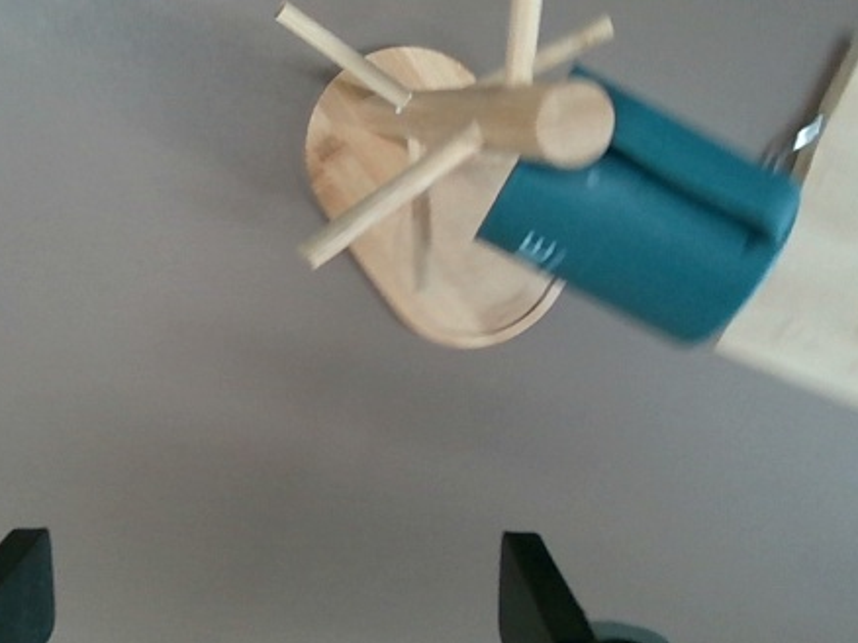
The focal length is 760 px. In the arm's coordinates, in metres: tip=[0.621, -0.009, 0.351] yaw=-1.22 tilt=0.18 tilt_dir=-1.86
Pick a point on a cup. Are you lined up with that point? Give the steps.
Cup: pixel (657, 226)
Going straight down, the gripper lands at: (230, 281)
Offset right in the image ≈ 0.144 m
Offset up in the image ≈ 0.060 m
Image right, in the arm's axes = (cos(yaw), sin(yaw)) = (cos(-1.22), sin(-1.22)) = (0.344, -0.939)
Image up, in the arm's axes = (-sin(yaw), cos(yaw)) = (0.939, 0.344)
Move = offset right × image right + offset up × image up = 0.144 × (0.344, -0.939) + 0.060 × (0.939, 0.344) = (0.106, -0.115) m
New position = tip + move = (0.621, -0.009) + (0.106, -0.115) = (0.727, -0.124) m
Length of the move = √(0.106² + (-0.115)²) = 0.156 m
Lined up (within 0.02 m)? 0.156 ≥ 0.02, so no
